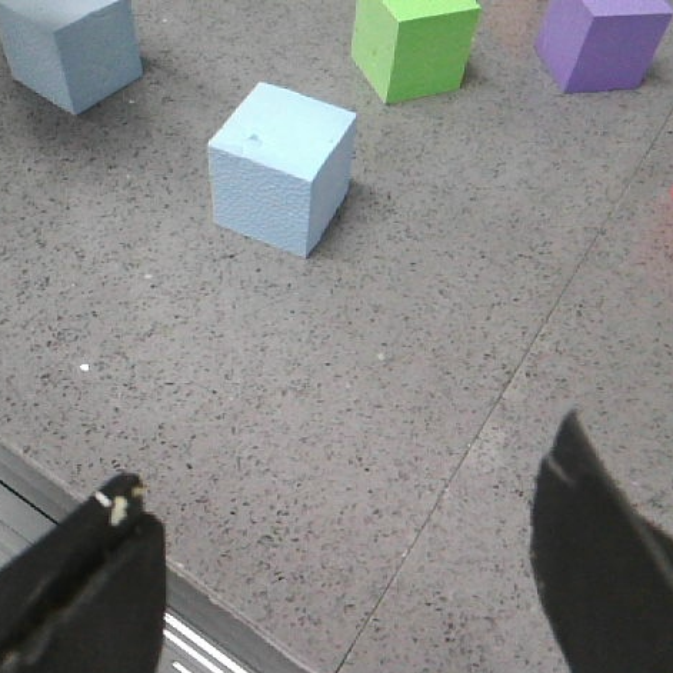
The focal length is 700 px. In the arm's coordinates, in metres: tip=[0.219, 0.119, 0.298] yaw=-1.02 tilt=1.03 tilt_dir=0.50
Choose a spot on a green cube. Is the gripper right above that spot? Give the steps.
Green cube: pixel (410, 43)
Going straight down, the gripper lands: below the image
Offset right in the image ~ 0.061 m
Offset up in the image ~ 0.379 m
Image right, in the arm's axes = (cos(yaw), sin(yaw)) = (cos(-1.02), sin(-1.02)) = (0.523, -0.852)
Image up, in the arm's axes = (-sin(yaw), cos(yaw)) = (0.852, 0.523)
Move = offset right * image right + offset up * image up = 0.061 * (0.523, -0.852) + 0.379 * (0.852, 0.523) = (0.355, 0.146) m
Goal = tip + move = (0.219, 0.119) + (0.355, 0.146) = (0.574, 0.265) m
Length of the move = sqrt(0.355**2 + 0.146**2) = 0.384 m
Lined up (within 0.02 m)? 0.384 >= 0.02, so no
